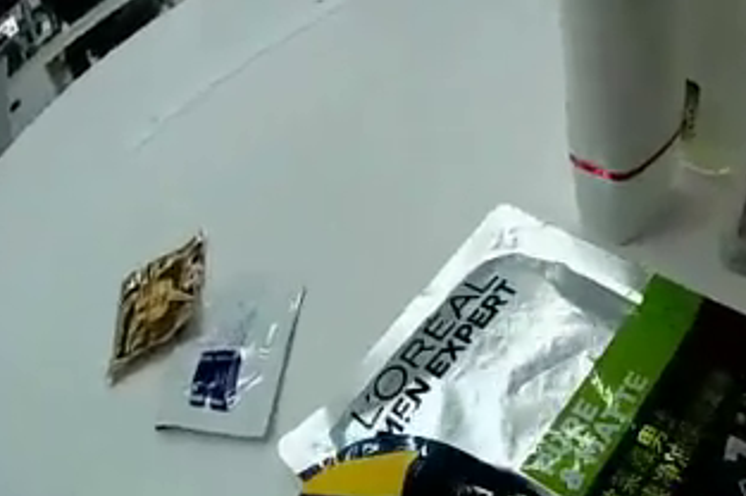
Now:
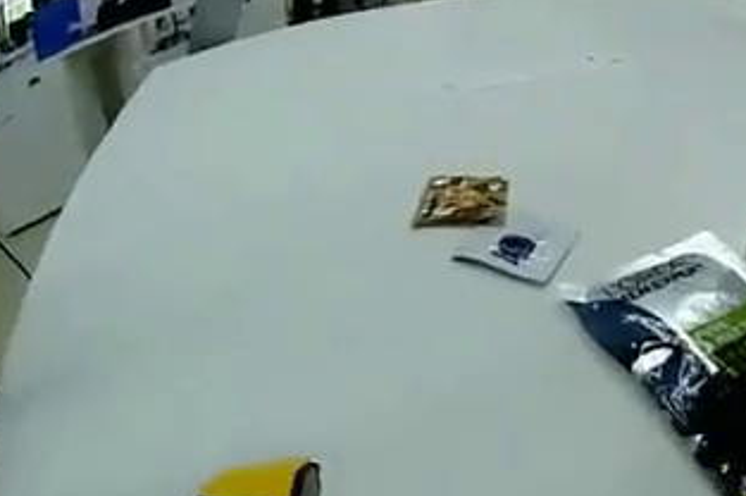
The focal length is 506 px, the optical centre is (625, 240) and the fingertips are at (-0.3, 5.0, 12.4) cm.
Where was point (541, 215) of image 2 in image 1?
[245, 282]
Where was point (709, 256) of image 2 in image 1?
[516, 256]
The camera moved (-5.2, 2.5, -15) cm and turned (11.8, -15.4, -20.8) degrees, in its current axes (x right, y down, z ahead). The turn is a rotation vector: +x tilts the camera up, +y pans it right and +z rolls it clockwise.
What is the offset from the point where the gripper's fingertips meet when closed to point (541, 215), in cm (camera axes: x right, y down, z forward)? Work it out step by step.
Same point in image 1: (245, 282)
Lens distortion: too large to triangulate
Depth ≈ 34.4 cm
Right of the camera = (x - centre x) * depth / focal length = (541 - 625) * 34.4 / 506 = -5.7 cm
Down from the camera = (y - centre y) * depth / focal length = (215 - 240) * 34.4 / 506 = -1.7 cm
From the fingertips = (right, down, depth) - fingertips = (-5.7, -1.7, 34.4) - (-0.3, 5.0, 12.4) = (-5.4, -6.7, 22.0) cm
If I closed now, would that point be between the fingertips? no
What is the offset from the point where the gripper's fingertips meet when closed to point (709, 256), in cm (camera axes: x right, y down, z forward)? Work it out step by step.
Same point in image 1: (516, 256)
Lens distortion: small
Corrected for the turn = (516, 256) rotated by (-11.8, 15.4, 20.8) degrees = (633, 344)
Shift in y = 344 - 256 = 88 px
Pixels from centre = 344 - 240 = 104 px
Depth = (focal length * move down - pixels from centre * move ahead) / shift = (506 * 2.5 - 104 * (-15)) / 88 = (1265 - (-1560)) / 88 = 2825 / 88 = 32.1 cm
Right of the camera = (x - centre x) * depth / focal length = (709 - 625) * 32.1 / 506 = 5.3 cm
Down from the camera = (y - centre y) * depth / focal length = (256 - 240) * 32.1 / 506 = 1.0 cm
From the fingertips = (right, down, depth) - fingertips = (5.3, 1.0, 32.1) - (-0.3, 5.0, 12.4) = (5.6, -4.0, 19.7) cm
If I closed now, would that point be between the fingertips? no
